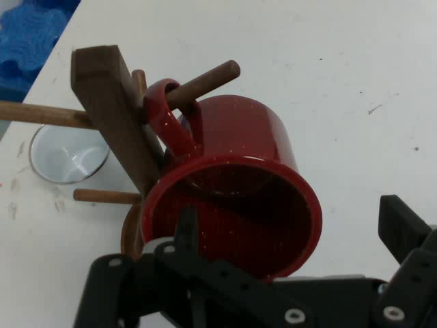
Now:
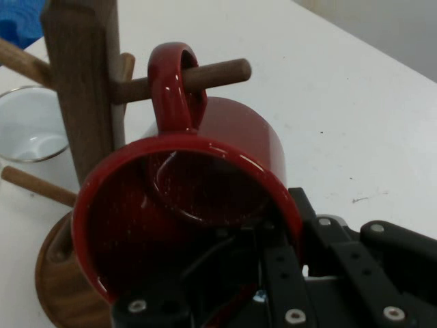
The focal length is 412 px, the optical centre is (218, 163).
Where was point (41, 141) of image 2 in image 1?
[82, 157]
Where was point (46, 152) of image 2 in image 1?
[91, 166]
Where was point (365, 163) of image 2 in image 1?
[370, 73]
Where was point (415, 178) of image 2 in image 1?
[420, 70]
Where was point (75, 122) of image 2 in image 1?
[119, 148]
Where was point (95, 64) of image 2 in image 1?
[121, 105]
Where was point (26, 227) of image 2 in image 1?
[101, 233]
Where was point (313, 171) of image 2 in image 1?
[324, 98]
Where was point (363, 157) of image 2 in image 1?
[366, 68]
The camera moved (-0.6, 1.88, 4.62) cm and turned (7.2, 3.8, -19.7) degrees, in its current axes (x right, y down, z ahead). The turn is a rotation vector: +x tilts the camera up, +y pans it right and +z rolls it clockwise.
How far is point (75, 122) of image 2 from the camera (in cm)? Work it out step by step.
In image 1: (119, 148)
Lens distortion: small
Corrected for the turn = (119, 148) rotated by (-7.2, -3.8, 19.7) degrees = (93, 161)
Parallax in y = 161 - 122 = 39 px
Pixels from centre = 161 - 163 = -2 px
Depth = (focal length * move down - pixels from centre * move ahead) / parallax = (412 * 1.88 - (-2) * 4.62) / 39 = (774.56 - (-9.24)) / 39 = 783.8 / 39 = 20.1 cm
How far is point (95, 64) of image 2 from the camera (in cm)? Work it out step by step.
In image 1: (121, 105)
Lens distortion: small
Corrected for the turn = (121, 105) rotated by (-7.2, -3.8, 19.7) degrees = (110, 122)
Parallax in y = 122 - 64 = 58 px
Pixels from centre = 122 - 163 = -41 px
Depth = (focal length * move down - pixels from centre * move ahead) / parallax = (412 * 1.88 - (-41) * 4.62) / 58 = (774.56 - (-189.42)) / 58 = 963.98 / 58 = 16.6 cm
